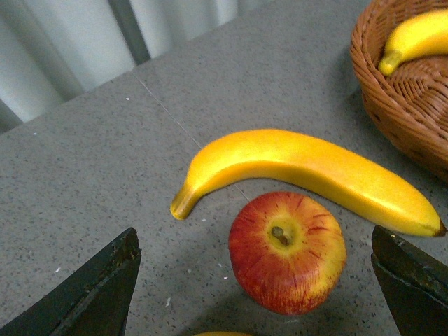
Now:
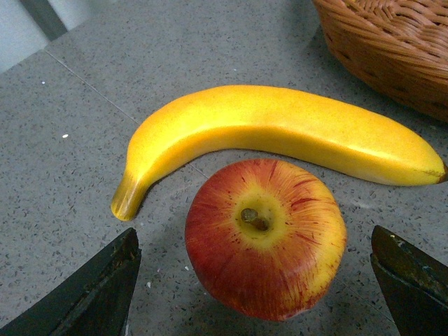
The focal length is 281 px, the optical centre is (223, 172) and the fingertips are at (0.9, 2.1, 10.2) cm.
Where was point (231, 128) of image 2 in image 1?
[273, 163]
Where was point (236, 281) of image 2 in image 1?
[261, 274]
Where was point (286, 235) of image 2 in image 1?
[301, 250]
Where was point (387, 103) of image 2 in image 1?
[407, 162]
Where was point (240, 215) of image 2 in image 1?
[270, 230]
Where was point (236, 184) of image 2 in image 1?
[271, 207]
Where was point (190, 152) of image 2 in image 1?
[237, 176]
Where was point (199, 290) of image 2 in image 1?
[227, 284]
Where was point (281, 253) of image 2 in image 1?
[295, 261]
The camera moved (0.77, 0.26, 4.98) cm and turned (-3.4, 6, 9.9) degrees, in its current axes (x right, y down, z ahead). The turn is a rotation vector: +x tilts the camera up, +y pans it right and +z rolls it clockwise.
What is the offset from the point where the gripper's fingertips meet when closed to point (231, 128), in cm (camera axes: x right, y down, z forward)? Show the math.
In image 1: (273, 163)
Lens distortion: small
Corrected for the turn = (273, 163) rotated by (3.4, -6, -9.9) degrees = (240, 141)
Shift in y = 141 - 128 = 13 px
Pixels from centre = 141 - 172 = -31 px
Depth = (focal length * move down - pixels from centre * move ahead) / shift = (281 * 0.26 - (-31) * 4.98) / 13 = (73.06 - (-154.38)) / 13 = 227.44 / 13 = 17.5 cm
Right of the camera = (x - centre x) * depth / focal length = (231 - 223) * 17.5 / 281 = 0.5 cm
Down from the camera = (y - centre y) * depth / focal length = (128 - 172) * 17.5 / 281 = -2.7 cm
From the fingertips = (right, down, depth) - fingertips = (0.5, -2.7, 17.5) - (0.9, 2.1, 10.2) = (-0.4, -4.8, 7.3) cm
Between the fingers? no
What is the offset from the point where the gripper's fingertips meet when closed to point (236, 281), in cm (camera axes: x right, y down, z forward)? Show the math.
In image 1: (261, 274)
Lens distortion: small
Corrected for the turn = (261, 274) rotated by (3.4, -6, -9.9) degrees = (246, 249)
Shift in y = 249 - 281 = -32 px
Pixels from centre = 249 - 172 = 77 px
Depth = (focal length * move down - pixels from centre * move ahead) / shift = (281 * 0.26 - 77 * 4.98) / (-32) = (73.06 - 383.46) / (-32) = -310.4 / (-32) = 9.7 cm
Right of the camera = (x - centre x) * depth / focal length = (236 - 223) * 9.7 / 281 = 0.4 cm
Down from the camera = (y - centre y) * depth / focal length = (281 - 172) * 9.7 / 281 = 3.8 cm
From the fingertips = (right, down, depth) - fingertips = (0.4, 3.8, 9.7) - (0.9, 2.1, 10.2) = (-0.5, 1.7, -0.5) cm
Between the fingers? maybe
